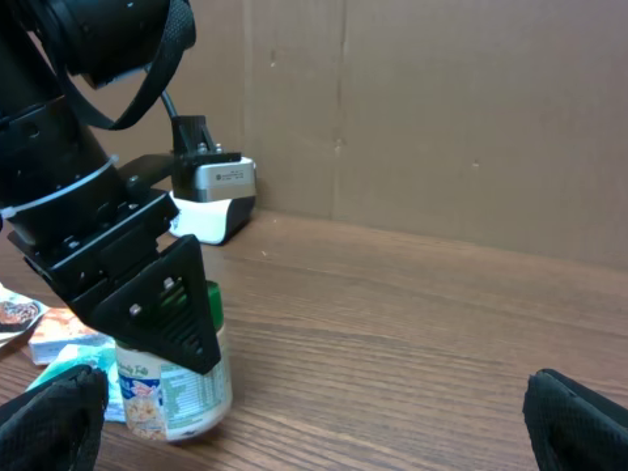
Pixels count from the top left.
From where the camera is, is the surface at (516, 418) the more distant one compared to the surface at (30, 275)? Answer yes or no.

No.

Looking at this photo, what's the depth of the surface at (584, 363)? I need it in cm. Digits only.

37.8

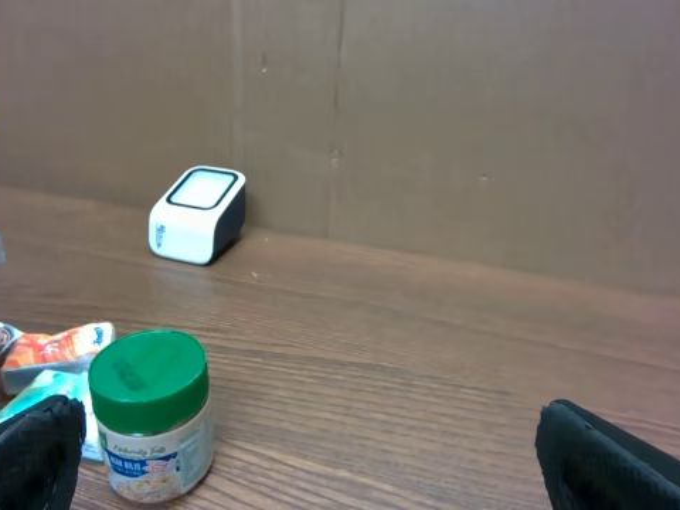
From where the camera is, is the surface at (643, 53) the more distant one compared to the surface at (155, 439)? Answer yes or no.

Yes.

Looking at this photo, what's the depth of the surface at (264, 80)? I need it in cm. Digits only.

59.0

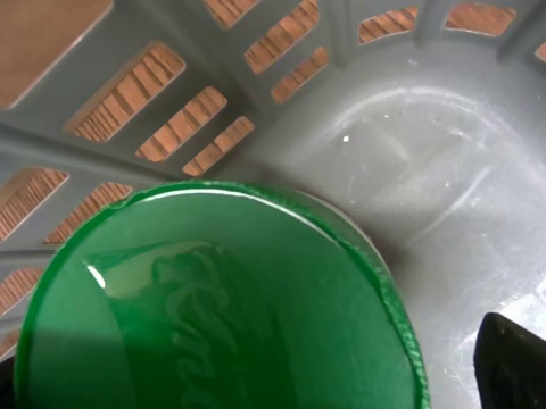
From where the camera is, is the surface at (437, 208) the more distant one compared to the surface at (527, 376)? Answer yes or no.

Yes.

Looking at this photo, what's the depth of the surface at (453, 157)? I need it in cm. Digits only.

12.4

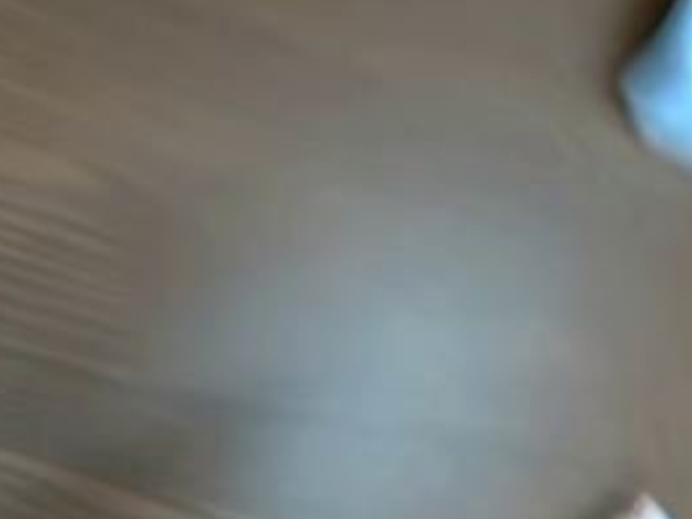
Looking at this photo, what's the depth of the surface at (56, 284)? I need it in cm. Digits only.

35.3

